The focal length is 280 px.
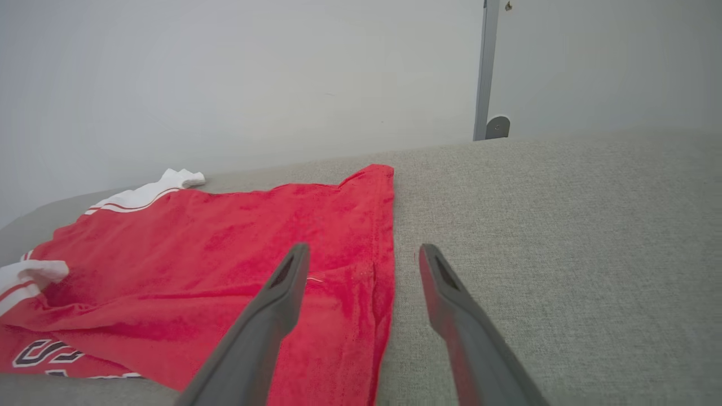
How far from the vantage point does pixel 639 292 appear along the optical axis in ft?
0.52

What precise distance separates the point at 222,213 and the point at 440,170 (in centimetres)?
22.9

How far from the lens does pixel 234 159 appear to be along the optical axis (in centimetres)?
58.2

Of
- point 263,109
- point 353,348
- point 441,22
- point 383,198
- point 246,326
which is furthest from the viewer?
point 263,109

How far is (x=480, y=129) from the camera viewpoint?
0.52 metres

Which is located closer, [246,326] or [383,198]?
[246,326]

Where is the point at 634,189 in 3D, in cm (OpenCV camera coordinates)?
(22.4, -2.7, 21.7)

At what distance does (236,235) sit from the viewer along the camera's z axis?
25.7cm

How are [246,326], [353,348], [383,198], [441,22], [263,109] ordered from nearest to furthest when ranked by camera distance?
[246,326] → [353,348] → [383,198] → [441,22] → [263,109]

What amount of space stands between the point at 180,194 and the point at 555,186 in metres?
0.38

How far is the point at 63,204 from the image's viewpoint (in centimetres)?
44.3

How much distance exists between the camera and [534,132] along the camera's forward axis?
21.37 inches

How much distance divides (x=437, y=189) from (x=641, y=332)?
0.17m

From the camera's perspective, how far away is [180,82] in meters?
0.48

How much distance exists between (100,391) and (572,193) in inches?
15.19

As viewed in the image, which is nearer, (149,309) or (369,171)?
(149,309)

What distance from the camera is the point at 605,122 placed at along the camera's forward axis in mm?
518

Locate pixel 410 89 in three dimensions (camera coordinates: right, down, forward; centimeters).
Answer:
(8.3, -22.2, 45.9)

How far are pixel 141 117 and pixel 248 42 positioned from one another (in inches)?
11.20

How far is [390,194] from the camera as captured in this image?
247mm

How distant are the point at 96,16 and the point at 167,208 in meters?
0.39

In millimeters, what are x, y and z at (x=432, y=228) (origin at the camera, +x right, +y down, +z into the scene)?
(58, 4, 223)

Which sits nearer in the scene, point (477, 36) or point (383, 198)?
point (383, 198)
